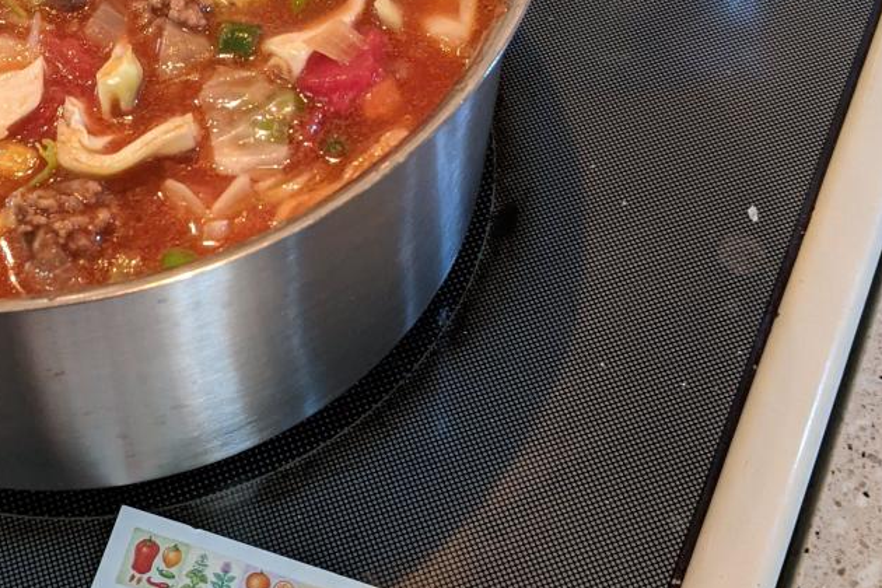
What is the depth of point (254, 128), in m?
0.353
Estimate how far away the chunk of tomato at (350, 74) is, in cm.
35.9
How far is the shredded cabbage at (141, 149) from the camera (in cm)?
34.5
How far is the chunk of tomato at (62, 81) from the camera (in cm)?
36.5
